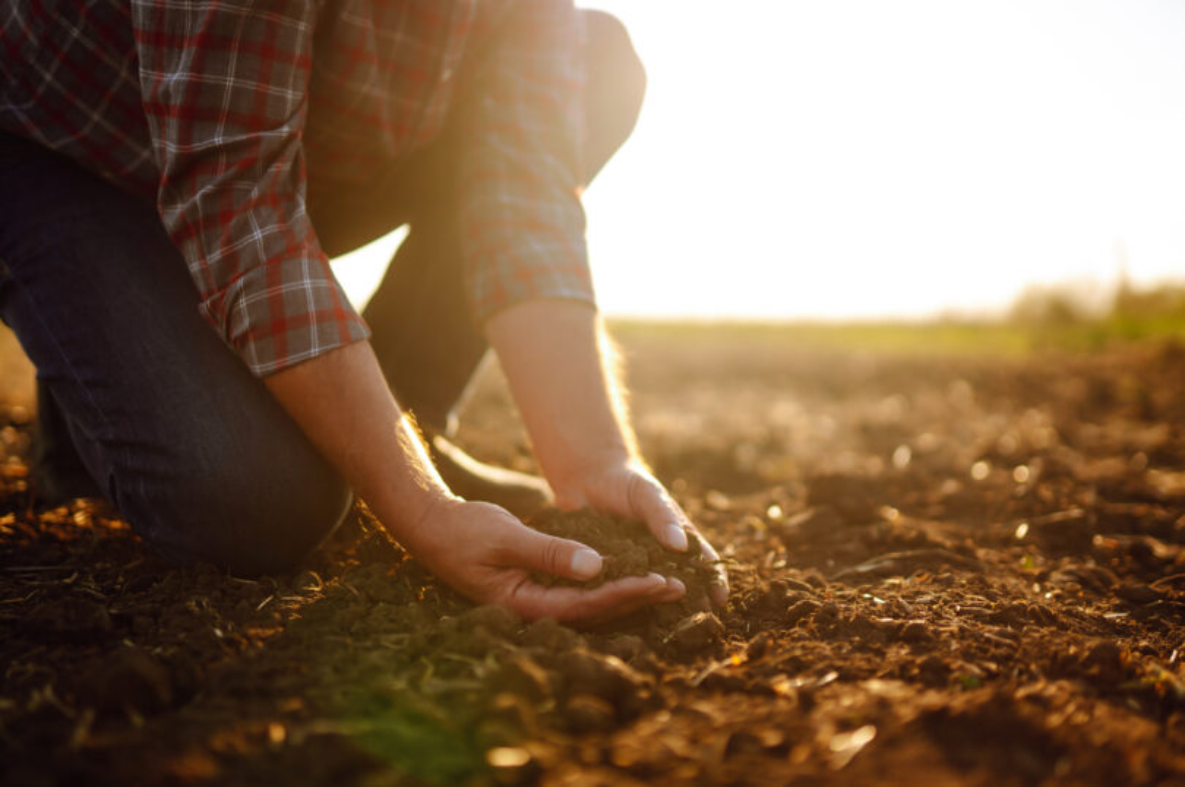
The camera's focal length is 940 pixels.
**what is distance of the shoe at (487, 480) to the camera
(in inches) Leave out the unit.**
33.8

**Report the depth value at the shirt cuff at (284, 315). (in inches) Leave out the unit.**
23.8

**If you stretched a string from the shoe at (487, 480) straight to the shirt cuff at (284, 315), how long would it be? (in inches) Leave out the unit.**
12.0

